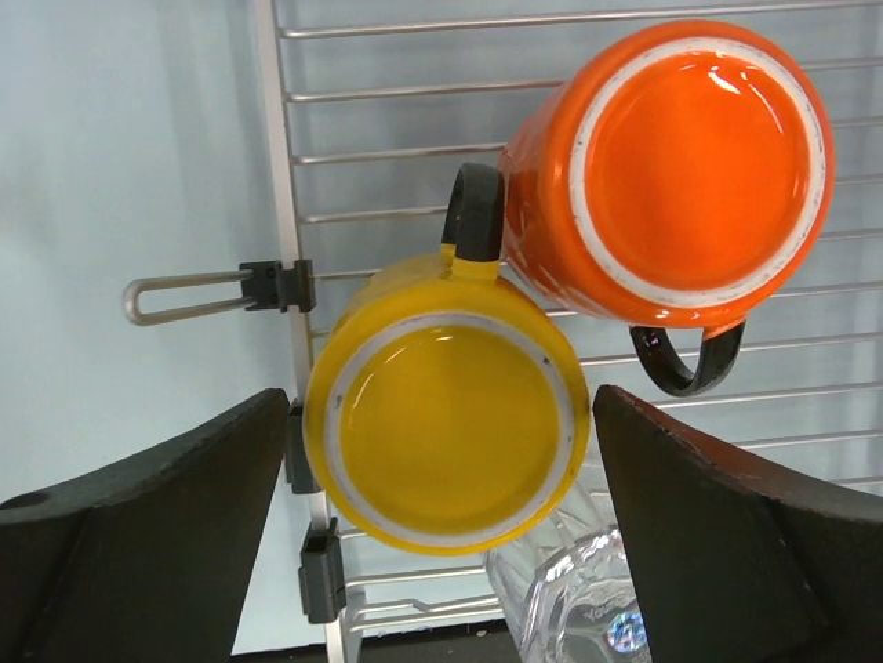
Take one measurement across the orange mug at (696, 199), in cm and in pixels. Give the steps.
True size ~ 8.2 cm
Edges: (558, 91), (791, 274)
Size in pixels = sqrt((791 - 558)**2 + (274 - 91)**2) = 296 px
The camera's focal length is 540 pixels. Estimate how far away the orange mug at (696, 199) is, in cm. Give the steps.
Distance = focal length * true size / size in pixels = 540 * 8.2 / 296 = 15.0 cm
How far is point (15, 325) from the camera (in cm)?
26.0
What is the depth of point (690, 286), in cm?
14.6
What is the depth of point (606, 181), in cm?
14.4
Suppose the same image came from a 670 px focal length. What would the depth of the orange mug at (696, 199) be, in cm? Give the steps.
Distance = focal length * true size / size in pixels = 670 * 8.2 / 296 = 18.6 cm
